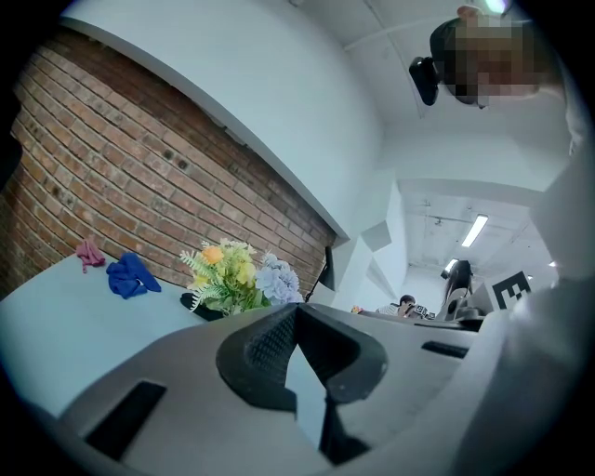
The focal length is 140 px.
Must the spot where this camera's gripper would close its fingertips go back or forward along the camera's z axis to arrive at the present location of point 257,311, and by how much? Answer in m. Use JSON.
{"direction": "back", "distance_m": 0.020}

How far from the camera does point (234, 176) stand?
563 millimetres

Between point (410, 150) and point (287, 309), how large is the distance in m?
1.848

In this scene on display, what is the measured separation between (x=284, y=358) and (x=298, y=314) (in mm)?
35

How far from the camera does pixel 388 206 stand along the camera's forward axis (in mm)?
937

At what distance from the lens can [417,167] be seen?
0.993m

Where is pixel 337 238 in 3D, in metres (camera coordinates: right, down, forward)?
(0.340, 0.027, 1.124)

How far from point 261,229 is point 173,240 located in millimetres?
396

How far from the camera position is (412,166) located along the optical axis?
3.388ft

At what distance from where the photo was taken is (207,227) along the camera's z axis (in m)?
0.525

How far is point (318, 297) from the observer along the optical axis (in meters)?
0.983

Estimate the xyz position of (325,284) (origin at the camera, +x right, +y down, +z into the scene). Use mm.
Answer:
(169, 274, 749)

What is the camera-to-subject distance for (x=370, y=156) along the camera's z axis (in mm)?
1137

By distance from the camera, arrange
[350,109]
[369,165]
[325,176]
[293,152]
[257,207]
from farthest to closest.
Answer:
[369,165]
[350,109]
[325,176]
[257,207]
[293,152]

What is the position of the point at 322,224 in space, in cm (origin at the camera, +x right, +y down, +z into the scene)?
(19.1, -7.7, 99.5)

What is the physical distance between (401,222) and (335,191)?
238.5 centimetres

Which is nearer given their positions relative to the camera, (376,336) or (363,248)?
(376,336)

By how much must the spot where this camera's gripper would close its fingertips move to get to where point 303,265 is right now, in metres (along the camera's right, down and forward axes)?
(0.046, 0.151, 0.821)

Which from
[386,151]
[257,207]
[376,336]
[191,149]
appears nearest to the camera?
[376,336]

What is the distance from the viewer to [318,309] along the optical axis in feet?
0.310

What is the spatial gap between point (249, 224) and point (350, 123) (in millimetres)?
1043

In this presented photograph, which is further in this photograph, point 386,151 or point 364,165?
point 386,151

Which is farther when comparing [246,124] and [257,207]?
[257,207]

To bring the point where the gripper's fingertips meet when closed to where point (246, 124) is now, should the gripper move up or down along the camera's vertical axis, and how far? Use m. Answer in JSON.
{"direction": "up", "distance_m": 0.466}

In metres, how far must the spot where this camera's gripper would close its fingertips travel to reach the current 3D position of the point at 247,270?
0.200

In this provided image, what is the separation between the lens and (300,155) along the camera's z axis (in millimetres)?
611

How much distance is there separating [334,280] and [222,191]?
2.419ft
